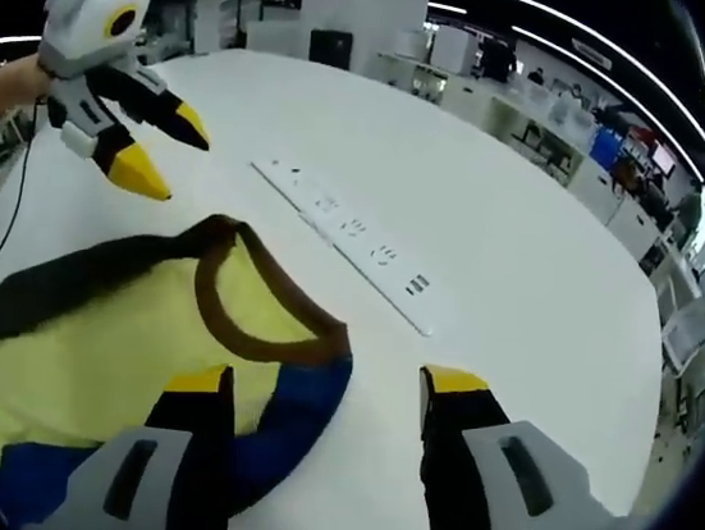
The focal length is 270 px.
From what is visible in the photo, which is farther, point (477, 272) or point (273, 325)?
point (477, 272)

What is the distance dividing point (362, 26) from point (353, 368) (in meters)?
2.871

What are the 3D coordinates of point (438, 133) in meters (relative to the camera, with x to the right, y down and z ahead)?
(0.189, -0.276, 0.511)

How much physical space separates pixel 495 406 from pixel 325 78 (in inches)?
35.43

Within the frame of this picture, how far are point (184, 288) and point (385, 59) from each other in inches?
107.82

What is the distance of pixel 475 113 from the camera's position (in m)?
1.633

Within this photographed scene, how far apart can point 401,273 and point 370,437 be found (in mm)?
143

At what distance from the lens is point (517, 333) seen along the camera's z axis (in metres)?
0.221

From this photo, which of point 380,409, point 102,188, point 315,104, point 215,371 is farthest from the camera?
point 315,104

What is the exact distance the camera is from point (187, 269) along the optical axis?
7.64 inches

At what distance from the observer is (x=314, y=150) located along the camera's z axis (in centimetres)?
36.5

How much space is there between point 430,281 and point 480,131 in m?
0.589

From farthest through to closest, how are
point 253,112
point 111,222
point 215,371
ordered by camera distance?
point 253,112 → point 111,222 → point 215,371

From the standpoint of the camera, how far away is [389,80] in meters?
2.156

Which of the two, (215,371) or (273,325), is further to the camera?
(273,325)

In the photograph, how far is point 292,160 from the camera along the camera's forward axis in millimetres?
337

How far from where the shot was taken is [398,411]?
0.165m

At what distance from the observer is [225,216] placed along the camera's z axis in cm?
21.4

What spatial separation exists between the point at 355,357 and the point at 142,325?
0.534ft

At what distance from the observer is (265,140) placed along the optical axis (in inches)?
14.50

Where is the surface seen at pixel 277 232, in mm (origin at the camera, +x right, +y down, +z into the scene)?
(-72, -31, 251)

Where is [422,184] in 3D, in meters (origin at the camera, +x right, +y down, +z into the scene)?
(0.098, -0.108, 0.351)

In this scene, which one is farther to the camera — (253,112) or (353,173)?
(253,112)
